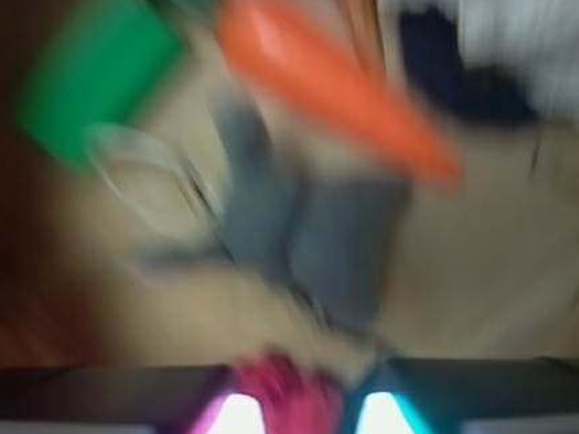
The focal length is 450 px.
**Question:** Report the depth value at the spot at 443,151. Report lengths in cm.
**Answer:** 15.4 cm

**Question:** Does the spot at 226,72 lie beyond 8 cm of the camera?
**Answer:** Yes

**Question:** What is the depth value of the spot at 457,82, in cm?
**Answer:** 14.4 cm

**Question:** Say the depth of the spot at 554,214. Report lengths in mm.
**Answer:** 154 mm

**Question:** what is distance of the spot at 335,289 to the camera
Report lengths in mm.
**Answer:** 137 mm

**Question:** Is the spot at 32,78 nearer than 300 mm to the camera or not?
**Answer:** Yes

